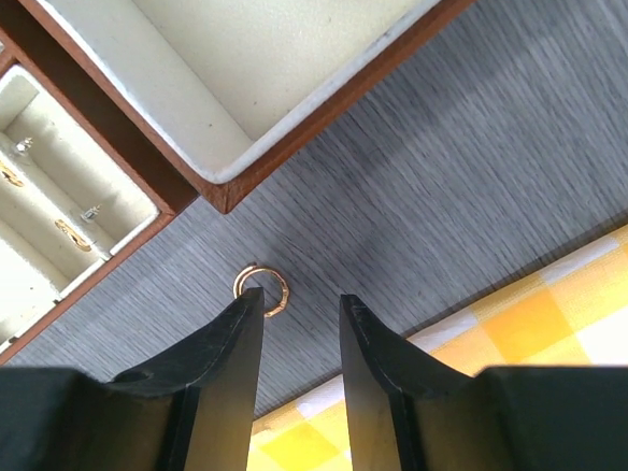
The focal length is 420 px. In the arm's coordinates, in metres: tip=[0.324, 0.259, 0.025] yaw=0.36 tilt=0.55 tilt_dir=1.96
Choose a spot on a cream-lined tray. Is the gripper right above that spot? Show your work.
Cream-lined tray: pixel (31, 236)
Spot straight below the gripper: (300, 291)
Offset right in the image ≈ -0.092 m
Offset up in the image ≈ 0.024 m
Image right, in the arm's axes = (cos(yaw), sin(yaw)) = (cos(0.36), sin(0.36)) = (0.936, 0.352)
Image up, in the arm's axes = (-sin(yaw), cos(yaw)) = (-0.352, 0.936)
Move = offset right · image right + offset up · image up = -0.092 · (0.936, 0.352) + 0.024 · (-0.352, 0.936) = (-0.095, -0.010) m
Target = tip + move = (0.324, 0.259) + (-0.095, -0.010) = (0.229, 0.249) m
Length of the move = √((-0.095)² + (-0.010)²) = 0.096 m
Lined up (within 0.02 m)? 0.096 ≥ 0.02, so no
